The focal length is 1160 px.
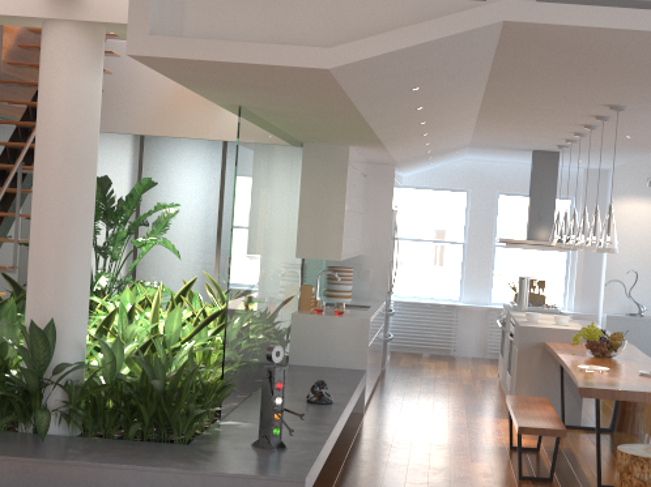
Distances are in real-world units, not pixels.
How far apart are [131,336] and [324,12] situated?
114 inches

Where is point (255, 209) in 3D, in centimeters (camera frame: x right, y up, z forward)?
(-46, 22, 778)

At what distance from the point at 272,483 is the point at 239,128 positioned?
7.69 ft

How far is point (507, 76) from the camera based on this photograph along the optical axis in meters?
6.67

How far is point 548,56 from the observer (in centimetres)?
582

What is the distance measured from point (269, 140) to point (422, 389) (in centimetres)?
423

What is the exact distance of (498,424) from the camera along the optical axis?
31.7 feet

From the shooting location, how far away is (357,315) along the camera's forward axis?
33.4 ft

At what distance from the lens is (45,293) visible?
634 cm

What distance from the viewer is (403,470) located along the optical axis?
7.63 m

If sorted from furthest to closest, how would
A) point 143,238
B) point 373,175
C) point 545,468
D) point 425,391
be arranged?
point 373,175 > point 425,391 > point 143,238 > point 545,468

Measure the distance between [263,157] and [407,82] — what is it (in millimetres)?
2036

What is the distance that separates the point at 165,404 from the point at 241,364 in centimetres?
147

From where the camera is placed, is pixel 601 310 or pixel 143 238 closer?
pixel 143 238

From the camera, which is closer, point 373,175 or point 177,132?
point 177,132

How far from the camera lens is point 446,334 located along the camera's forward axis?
585 inches

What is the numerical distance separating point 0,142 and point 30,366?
269 cm

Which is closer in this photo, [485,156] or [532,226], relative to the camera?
[532,226]

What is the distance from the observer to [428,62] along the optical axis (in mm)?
5571

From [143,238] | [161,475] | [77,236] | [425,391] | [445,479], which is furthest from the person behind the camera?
[425,391]

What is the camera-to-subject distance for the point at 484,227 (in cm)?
1481

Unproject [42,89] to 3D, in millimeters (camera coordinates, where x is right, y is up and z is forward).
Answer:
(-1499, 819, 6373)

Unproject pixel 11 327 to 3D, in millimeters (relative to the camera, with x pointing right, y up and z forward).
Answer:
(-1714, -462, 6525)
